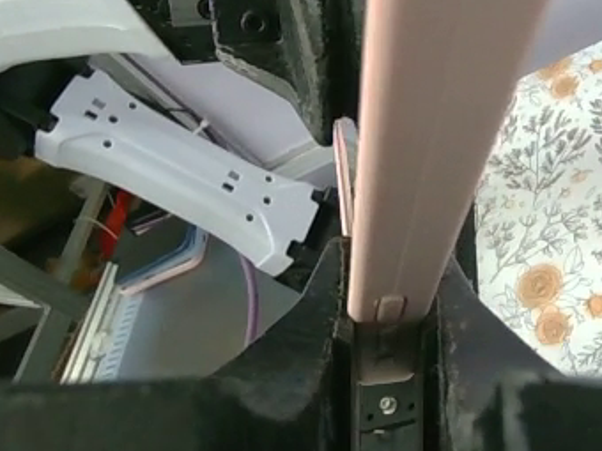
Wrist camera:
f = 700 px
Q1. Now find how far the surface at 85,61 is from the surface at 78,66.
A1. about 0.6cm

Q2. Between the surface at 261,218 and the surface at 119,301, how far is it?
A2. about 54.0cm

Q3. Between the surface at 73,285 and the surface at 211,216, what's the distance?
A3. about 234.8cm

